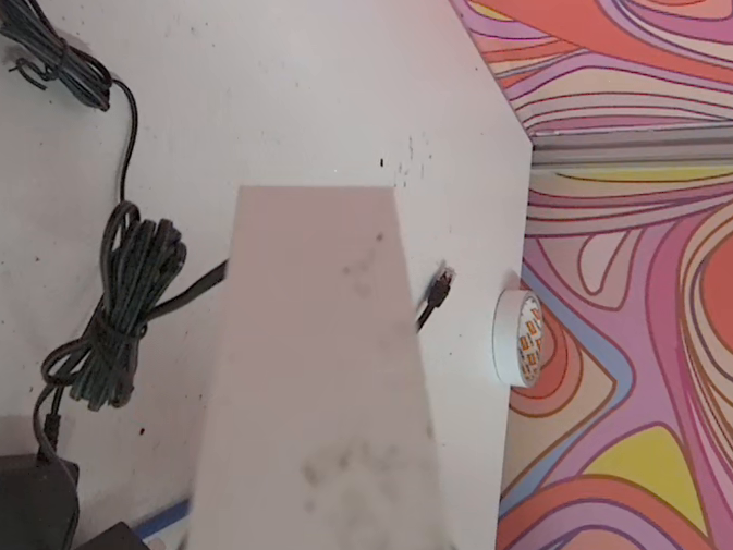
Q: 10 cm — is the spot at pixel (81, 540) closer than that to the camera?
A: No.
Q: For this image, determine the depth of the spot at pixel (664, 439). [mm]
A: Approximately 792 mm.
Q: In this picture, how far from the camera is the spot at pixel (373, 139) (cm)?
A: Approximately 53.1 cm.
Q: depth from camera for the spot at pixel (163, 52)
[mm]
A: Approximately 339 mm.
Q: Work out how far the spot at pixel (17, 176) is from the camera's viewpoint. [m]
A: Approximately 0.275 m.
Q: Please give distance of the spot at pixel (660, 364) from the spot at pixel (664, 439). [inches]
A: Approximately 2.7 in.
